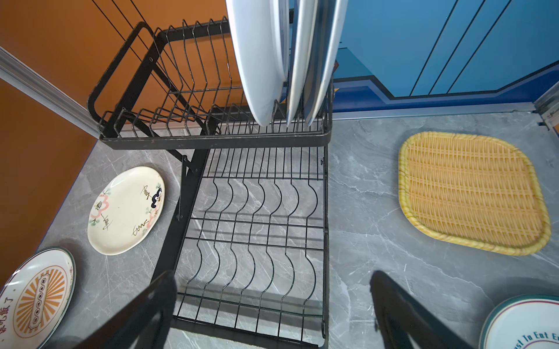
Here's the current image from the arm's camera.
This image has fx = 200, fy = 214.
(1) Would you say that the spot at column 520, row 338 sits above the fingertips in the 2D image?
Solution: no
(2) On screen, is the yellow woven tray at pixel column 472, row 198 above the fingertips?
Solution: yes
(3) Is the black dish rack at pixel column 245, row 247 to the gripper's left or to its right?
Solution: left
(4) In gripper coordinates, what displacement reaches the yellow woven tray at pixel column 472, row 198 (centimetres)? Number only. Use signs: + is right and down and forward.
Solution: 34.9, 10.7, 22.9
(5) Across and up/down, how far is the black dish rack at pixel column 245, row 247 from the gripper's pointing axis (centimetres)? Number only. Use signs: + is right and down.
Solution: -5.8, 21.6
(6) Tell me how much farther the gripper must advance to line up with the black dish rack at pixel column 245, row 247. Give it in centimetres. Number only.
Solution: 22.3
